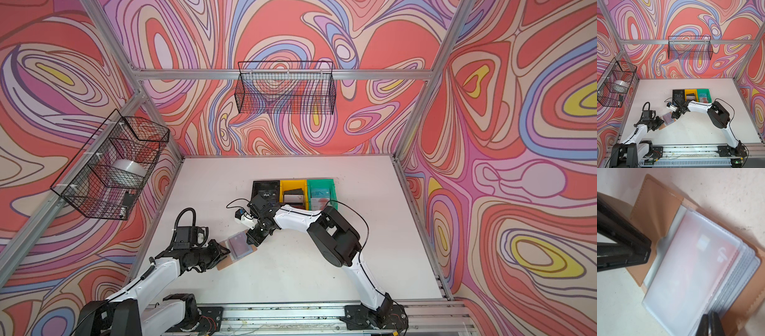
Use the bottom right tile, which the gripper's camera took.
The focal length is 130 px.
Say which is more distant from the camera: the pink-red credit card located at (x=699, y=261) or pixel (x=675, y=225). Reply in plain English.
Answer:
Pixel (x=675, y=225) is further away.
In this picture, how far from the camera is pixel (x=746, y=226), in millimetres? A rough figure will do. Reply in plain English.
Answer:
The depth is 86 millimetres.
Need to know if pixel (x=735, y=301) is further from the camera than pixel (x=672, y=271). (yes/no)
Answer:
no
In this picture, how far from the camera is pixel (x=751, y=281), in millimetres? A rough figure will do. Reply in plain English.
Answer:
That's 81 millimetres.
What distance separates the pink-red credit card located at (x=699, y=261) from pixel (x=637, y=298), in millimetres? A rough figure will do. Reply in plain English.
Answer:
That's roughly 99 millimetres.
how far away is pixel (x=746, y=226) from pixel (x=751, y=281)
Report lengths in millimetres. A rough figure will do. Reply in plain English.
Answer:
I'd say 38 millimetres.
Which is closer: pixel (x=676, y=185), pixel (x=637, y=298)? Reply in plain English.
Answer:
Pretty sure it's pixel (x=676, y=185).
